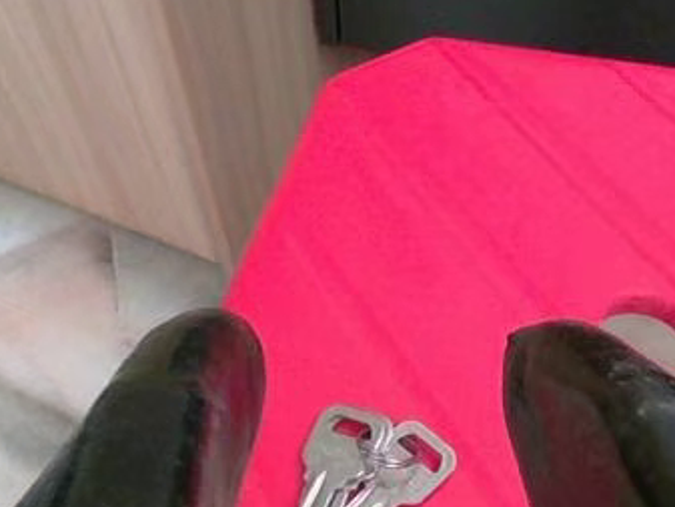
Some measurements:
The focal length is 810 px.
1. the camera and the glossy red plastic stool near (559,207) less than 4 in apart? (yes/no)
No.
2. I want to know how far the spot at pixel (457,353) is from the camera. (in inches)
8.9 in.
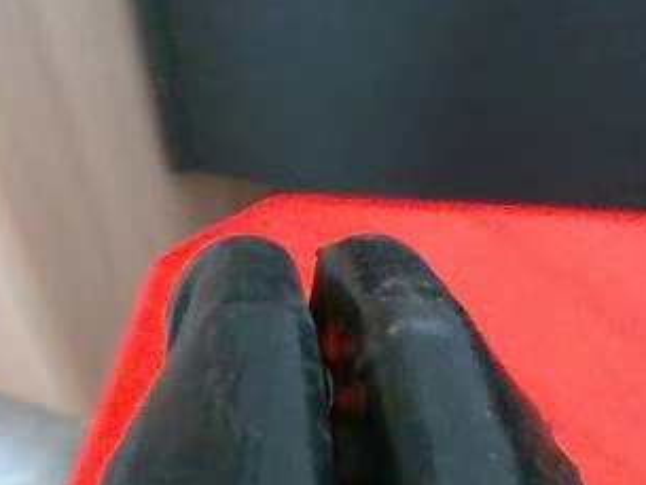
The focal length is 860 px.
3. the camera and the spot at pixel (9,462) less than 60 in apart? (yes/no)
Yes.
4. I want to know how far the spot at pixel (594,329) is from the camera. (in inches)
10.1 in.
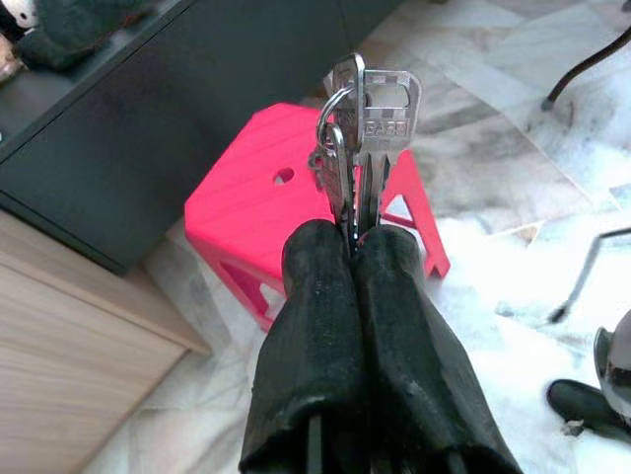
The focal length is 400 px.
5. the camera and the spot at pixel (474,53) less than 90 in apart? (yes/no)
Yes.
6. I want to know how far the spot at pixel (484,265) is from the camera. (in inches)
33.5 in.
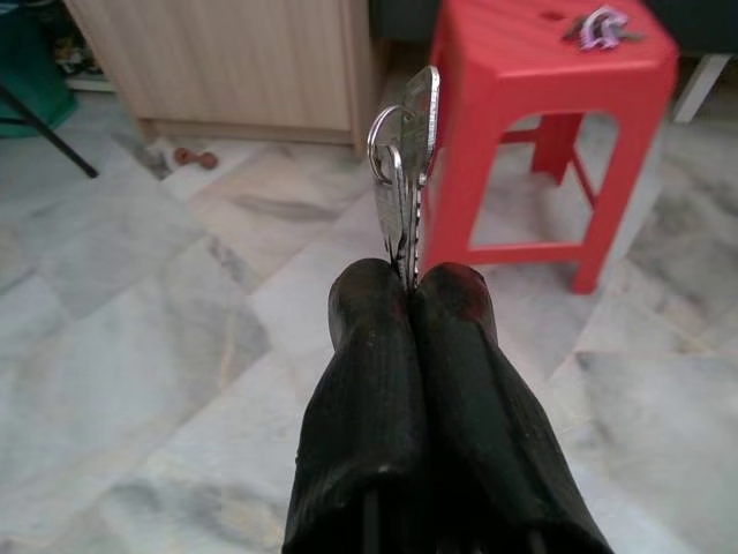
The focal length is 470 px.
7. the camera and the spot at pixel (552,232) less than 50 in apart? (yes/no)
Yes.
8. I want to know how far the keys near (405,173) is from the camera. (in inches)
3.8 in.
